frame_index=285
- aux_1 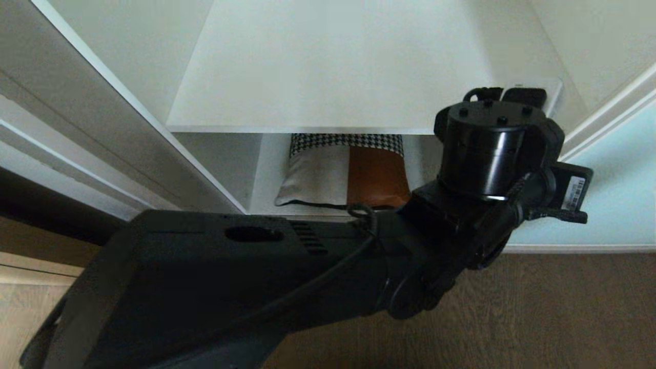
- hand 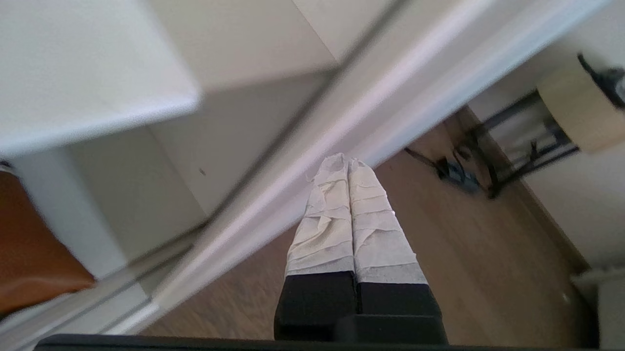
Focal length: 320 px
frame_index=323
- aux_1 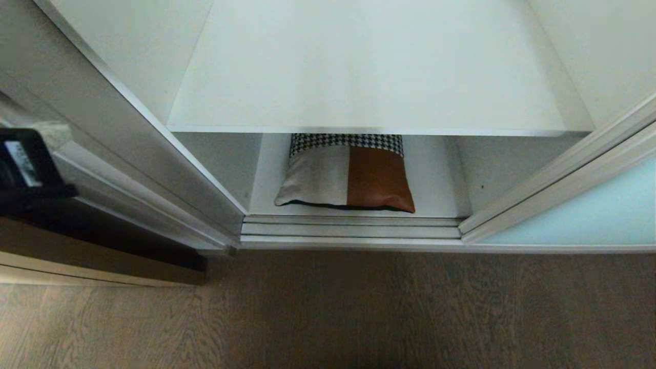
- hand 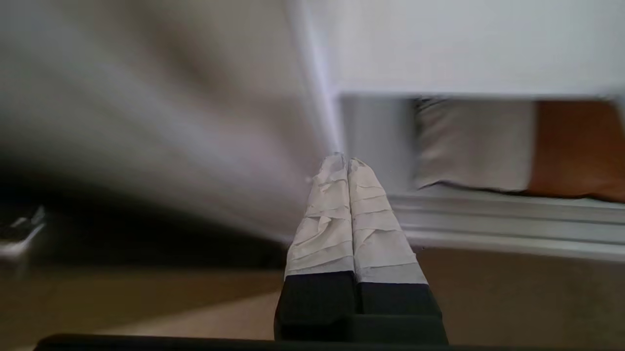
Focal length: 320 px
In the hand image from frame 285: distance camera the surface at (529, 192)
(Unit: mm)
The depth is 1927 millimetres.
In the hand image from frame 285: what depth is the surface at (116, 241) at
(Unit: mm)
589 millimetres.
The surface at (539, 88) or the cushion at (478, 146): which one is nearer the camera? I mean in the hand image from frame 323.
The surface at (539, 88) is closer to the camera.
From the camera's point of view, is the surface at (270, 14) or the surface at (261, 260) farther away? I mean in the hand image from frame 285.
The surface at (261, 260) is further away.
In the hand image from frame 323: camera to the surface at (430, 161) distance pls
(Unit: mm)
Maybe 642 millimetres.
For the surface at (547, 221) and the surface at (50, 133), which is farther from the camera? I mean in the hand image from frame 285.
I'd go with the surface at (547, 221).
